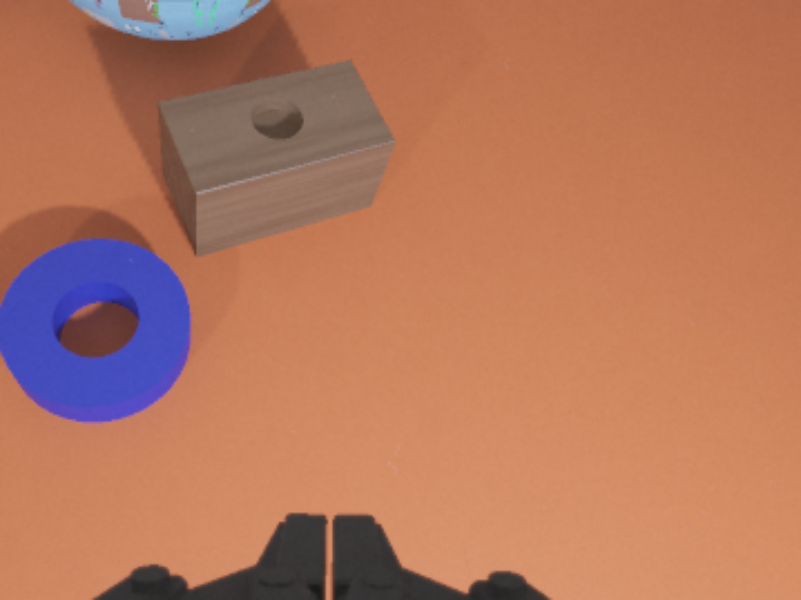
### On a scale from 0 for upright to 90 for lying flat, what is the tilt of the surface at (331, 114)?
90 deg

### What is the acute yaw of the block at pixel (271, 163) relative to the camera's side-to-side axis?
26 deg

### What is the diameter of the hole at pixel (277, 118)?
2.1 centimetres

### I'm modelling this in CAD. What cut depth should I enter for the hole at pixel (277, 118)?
0.7 centimetres

